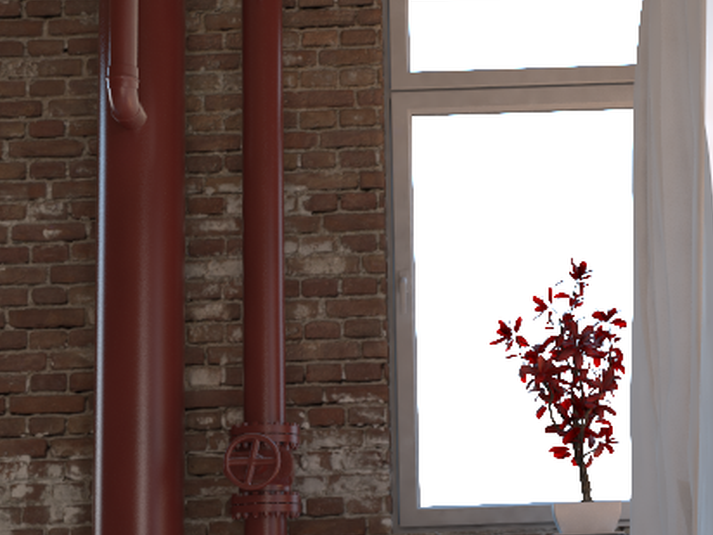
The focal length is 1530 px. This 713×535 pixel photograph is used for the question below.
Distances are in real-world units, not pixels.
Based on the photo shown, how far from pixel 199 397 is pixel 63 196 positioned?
0.77 metres

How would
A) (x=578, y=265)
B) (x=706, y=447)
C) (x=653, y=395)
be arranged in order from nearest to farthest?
(x=706, y=447), (x=653, y=395), (x=578, y=265)

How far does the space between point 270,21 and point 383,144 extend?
0.51 metres

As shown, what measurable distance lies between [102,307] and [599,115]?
1.65 meters

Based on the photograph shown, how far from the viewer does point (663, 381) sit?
9.87 ft

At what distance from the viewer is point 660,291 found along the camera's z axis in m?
3.05

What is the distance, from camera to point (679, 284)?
2918 mm

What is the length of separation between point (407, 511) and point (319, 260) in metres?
0.81

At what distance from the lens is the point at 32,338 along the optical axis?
4.73 meters

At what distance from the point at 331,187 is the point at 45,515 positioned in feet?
4.28

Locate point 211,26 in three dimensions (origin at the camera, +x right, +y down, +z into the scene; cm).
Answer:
(-45, -75, 490)

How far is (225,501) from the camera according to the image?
4.58 m

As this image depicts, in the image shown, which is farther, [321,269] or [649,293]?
[321,269]

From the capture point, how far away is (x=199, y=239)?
476 cm

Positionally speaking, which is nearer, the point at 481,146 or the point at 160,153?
the point at 160,153

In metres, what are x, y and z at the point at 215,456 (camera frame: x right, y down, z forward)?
(-0.42, 0.57, 4.61)

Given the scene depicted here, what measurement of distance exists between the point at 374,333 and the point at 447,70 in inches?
35.4

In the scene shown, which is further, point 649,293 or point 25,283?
point 25,283

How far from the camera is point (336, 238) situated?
4726 millimetres

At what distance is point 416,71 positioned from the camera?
16.1 feet

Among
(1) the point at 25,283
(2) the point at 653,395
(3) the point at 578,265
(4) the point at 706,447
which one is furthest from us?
(1) the point at 25,283

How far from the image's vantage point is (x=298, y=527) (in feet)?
14.9

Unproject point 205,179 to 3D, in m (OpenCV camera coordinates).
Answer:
(-0.46, -0.27, 4.80)
